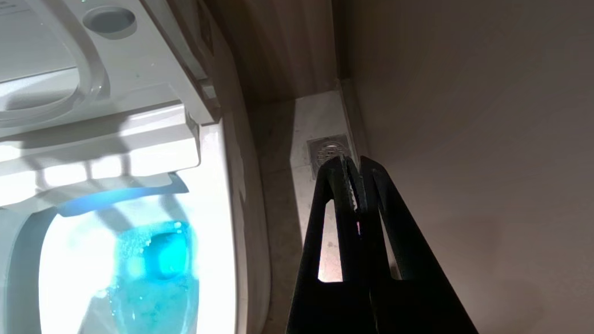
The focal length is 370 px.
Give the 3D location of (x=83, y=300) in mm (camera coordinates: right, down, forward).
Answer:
(-347, 217, 605)

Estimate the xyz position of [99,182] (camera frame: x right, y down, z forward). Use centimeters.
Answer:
(-26.2, 2.2, 50.3)

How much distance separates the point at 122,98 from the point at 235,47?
0.386 m

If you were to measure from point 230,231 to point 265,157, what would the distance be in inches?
20.29

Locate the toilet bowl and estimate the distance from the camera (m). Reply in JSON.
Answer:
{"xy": [128, 273], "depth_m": 0.655}

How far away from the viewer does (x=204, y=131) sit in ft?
1.650

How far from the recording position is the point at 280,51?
0.814 meters

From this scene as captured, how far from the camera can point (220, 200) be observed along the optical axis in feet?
1.538

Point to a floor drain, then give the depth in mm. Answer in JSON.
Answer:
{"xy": [327, 147], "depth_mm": 936}

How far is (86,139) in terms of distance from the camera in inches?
18.93

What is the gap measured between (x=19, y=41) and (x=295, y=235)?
602 mm

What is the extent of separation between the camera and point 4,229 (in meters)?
0.523

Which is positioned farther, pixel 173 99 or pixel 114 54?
pixel 173 99

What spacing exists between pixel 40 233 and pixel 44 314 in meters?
0.123

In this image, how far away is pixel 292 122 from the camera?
0.981 meters

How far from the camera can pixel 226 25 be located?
0.719 meters

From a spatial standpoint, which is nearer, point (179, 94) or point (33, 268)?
point (179, 94)

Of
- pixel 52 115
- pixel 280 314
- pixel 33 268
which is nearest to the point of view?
pixel 52 115

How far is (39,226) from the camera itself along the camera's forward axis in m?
0.580
